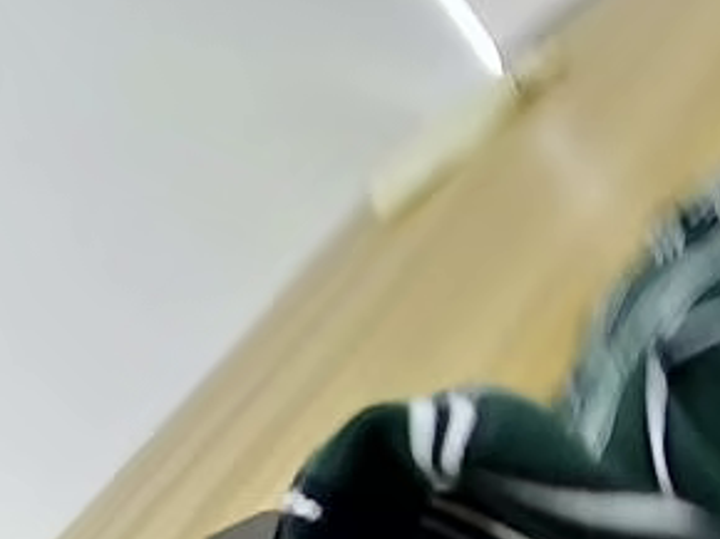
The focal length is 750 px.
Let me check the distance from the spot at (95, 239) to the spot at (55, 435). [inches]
Roughly 7.5 in

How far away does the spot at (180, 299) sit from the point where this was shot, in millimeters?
Roughly 751 mm

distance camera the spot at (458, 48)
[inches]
Roughly 38.7 in

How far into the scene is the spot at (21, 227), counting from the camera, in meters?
Roughly 0.687 m

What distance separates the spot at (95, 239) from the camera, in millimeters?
Roughly 720 mm

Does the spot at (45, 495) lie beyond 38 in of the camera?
No

